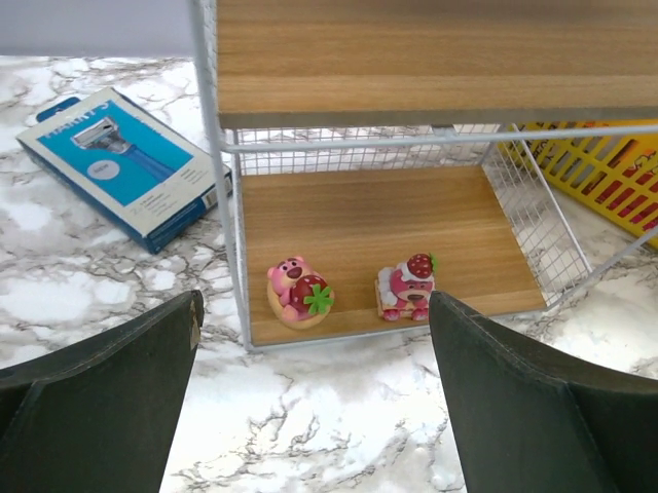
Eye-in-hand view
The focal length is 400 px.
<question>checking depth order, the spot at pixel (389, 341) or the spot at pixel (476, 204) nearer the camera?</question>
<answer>the spot at pixel (389, 341)</answer>
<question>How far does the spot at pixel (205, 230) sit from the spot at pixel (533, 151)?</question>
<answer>0.394 metres</answer>
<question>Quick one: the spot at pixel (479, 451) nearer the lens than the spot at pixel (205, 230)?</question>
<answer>yes</answer>
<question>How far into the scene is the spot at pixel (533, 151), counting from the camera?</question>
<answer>0.486 metres</answer>
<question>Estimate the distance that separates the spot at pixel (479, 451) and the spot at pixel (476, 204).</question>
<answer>0.393 metres</answer>
